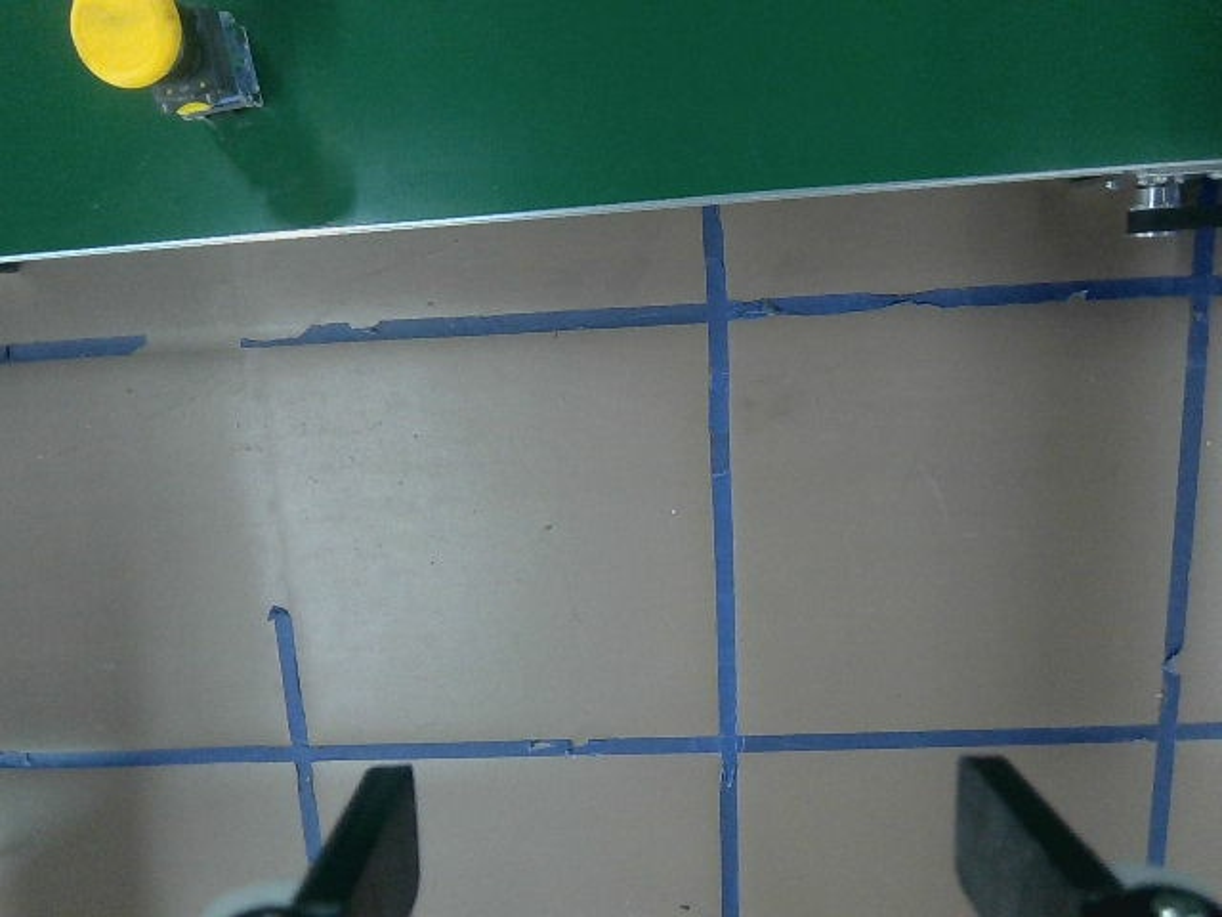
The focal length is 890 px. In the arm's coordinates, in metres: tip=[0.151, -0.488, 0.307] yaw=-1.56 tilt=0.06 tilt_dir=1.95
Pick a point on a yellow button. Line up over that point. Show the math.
Yellow button: pixel (128, 39)
Spot straight below the gripper: (674, 488)
Offset right in the image: about -0.198 m
Offset up in the image: about 0.194 m
Image right, in the arm's axes = (cos(yaw), sin(yaw)) = (cos(-1.56), sin(-1.56)) = (0.011, -1.000)
Image up, in the arm's axes = (-sin(yaw), cos(yaw)) = (1.000, 0.011)
Move = offset right * image right + offset up * image up = -0.198 * (0.011, -1.000) + 0.194 * (1.000, 0.011) = (0.192, 0.200) m
New position = tip + move = (0.151, -0.488) + (0.192, 0.200) = (0.343, -0.288) m
Length of the move = sqrt(0.192^2 + 0.200^2) = 0.277 m
Already lined up (within 0.02 m)? 0.277 >= 0.02, so no
